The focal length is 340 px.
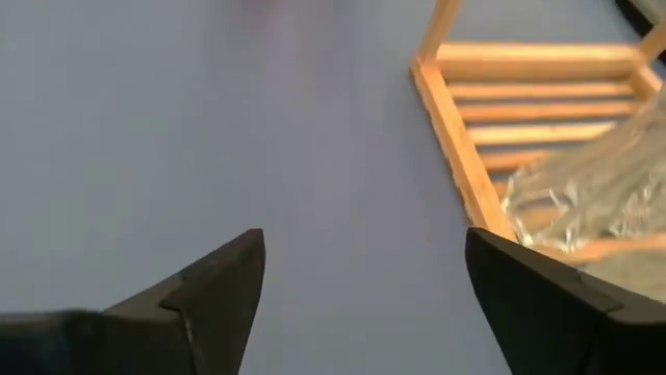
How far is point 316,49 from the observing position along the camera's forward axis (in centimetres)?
32.9

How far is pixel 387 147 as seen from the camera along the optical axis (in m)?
0.27

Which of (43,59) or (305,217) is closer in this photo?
(305,217)

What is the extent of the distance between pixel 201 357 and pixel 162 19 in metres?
0.36

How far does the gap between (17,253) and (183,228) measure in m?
0.09

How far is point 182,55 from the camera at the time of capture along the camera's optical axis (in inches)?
11.94

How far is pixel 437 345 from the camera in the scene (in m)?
0.20

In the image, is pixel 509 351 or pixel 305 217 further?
pixel 305 217

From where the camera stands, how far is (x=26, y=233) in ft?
0.67

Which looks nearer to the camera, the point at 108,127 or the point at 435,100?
the point at 108,127

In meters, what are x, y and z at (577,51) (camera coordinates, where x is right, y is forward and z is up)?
(0.245, 0.334, 0.136)

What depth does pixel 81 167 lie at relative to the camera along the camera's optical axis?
23.3 cm

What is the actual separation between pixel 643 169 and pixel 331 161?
19.2 cm

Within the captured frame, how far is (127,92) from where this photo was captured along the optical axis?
274mm

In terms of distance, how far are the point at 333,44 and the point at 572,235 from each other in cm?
26.4

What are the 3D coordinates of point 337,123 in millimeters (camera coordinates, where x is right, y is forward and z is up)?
(5, 281, 54)

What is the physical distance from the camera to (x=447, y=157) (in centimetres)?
27.0
